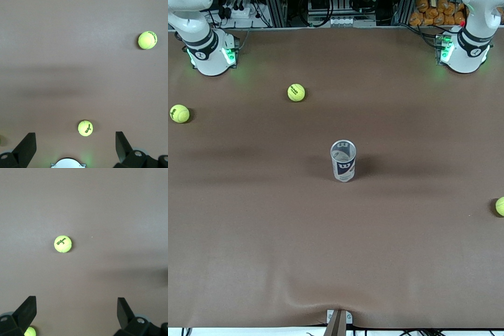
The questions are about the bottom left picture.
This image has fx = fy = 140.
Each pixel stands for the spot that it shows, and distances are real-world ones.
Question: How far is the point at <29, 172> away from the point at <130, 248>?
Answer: 20.8 in

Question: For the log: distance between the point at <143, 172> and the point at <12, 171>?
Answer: 21.3 in

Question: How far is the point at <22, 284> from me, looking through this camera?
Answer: 23.6 in

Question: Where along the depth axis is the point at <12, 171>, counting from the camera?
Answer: 22.5 in

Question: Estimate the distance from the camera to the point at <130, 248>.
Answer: 23.1 in

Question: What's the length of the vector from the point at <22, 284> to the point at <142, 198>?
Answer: 24.8 in

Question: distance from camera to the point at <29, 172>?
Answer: 22.4 in

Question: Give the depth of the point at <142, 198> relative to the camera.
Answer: 22.5 in

